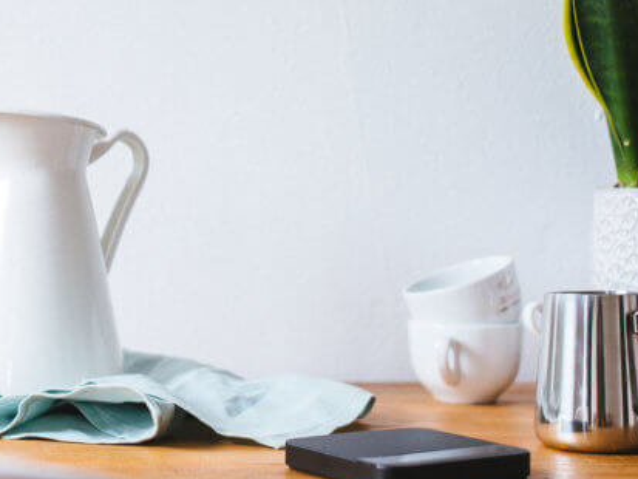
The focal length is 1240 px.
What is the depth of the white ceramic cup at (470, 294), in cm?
98.5
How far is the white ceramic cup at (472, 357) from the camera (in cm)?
97.9
